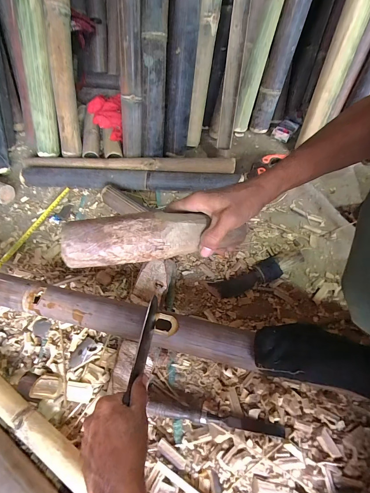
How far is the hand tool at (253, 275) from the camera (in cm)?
58.9
